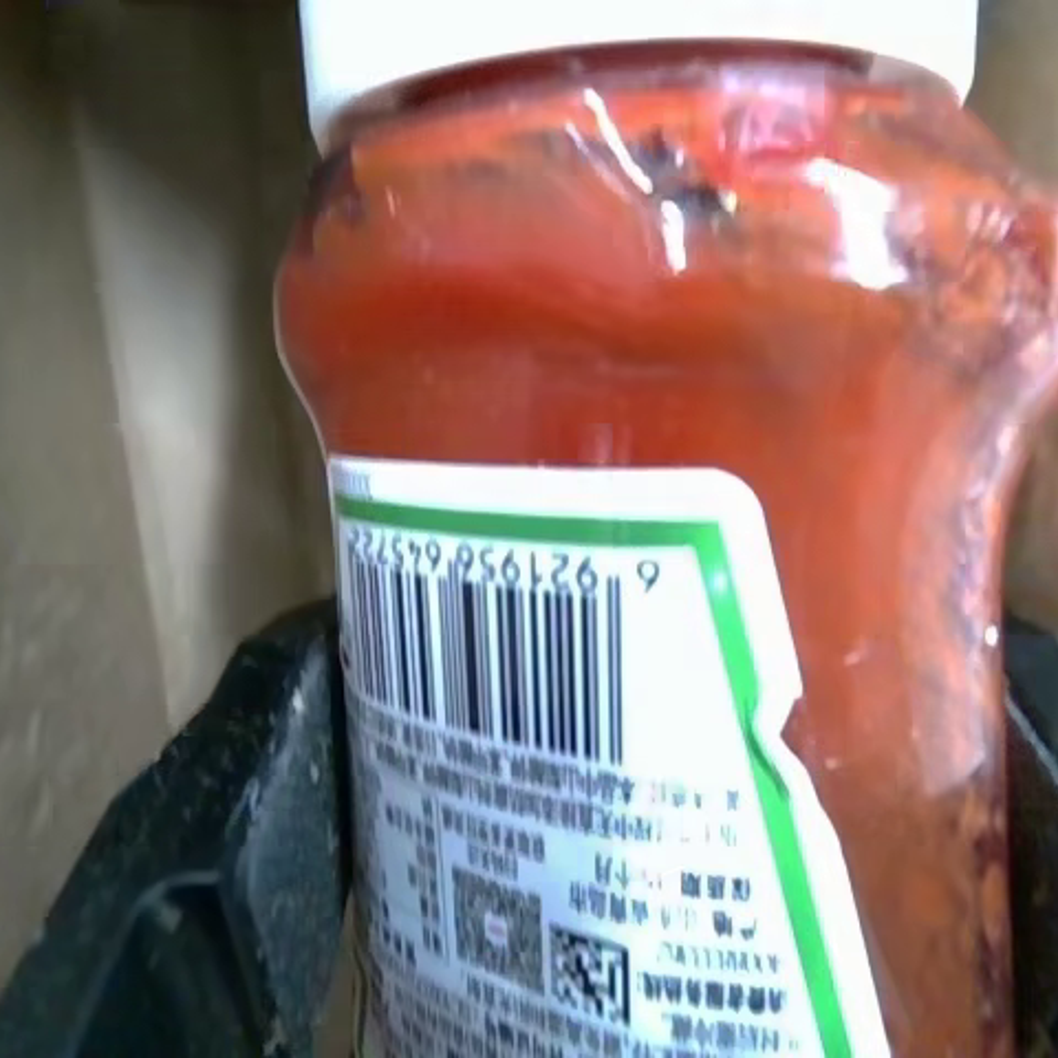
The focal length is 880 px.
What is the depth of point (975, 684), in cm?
6.3
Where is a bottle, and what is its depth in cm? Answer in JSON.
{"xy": [682, 325], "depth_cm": 5.5}
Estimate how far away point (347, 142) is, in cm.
6.7
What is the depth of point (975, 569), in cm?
6.3
